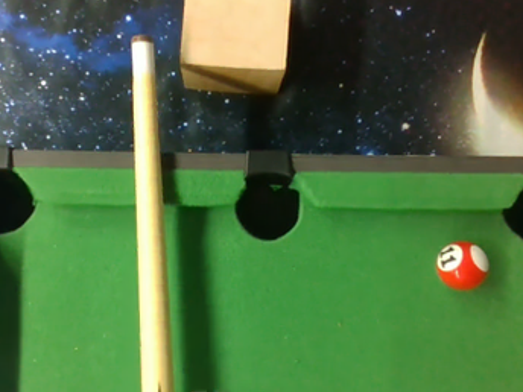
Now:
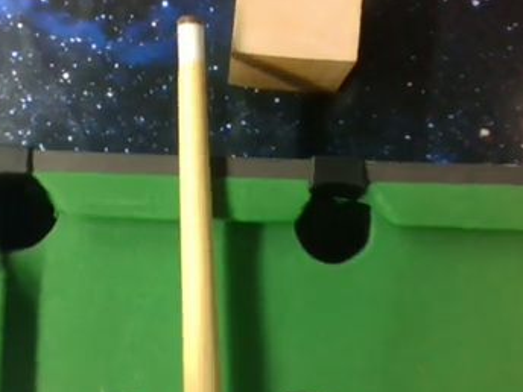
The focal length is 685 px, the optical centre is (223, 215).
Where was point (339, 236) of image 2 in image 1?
[276, 216]
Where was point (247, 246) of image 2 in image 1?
[195, 227]
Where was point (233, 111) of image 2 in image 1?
[189, 111]
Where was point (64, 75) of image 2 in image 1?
[42, 82]
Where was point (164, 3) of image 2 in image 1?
[128, 18]
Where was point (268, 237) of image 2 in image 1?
[212, 219]
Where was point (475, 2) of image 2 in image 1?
[398, 12]
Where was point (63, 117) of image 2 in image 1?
[41, 119]
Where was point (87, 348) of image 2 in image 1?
[62, 314]
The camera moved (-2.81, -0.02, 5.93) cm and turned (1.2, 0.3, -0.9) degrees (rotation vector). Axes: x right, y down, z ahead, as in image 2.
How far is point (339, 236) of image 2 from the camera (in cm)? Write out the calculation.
In image 1: (276, 216)
Lens distortion: small
With the camera's turn undone = (276, 216) rotated by (-1.2, -0.3, 0.9) degrees = (272, 231)
Shift in x = 272 - 339 = -67 px
Pixels from centre = 272 - 223 = 49 px
Depth = (focal length × move right - pixels from centre × move ahead) / shift = (685 × (-2.81) - 49 × 5.93) / (-67) = (-1924.85 - 290.57) / (-67) = -2215.42 / (-67) = 33.1 cm
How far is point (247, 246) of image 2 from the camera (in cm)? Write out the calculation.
In image 1: (195, 227)
Lens distortion: small
With the camera's turn undone = (195, 227) rotated by (-1.2, -0.3, 0.9) degrees = (191, 241)
Shift in x = 191 - 247 = -56 px
Pixels from centre = 191 - 223 = -32 px
Depth = (focal length × move right - pixels from centre × move ahead) / shift = (685 × (-2.81) - (-32) × 5.93) / (-56) = (-1924.85 - (-189.76)) / (-56) = -1735.09 / (-56) = 31.0 cm
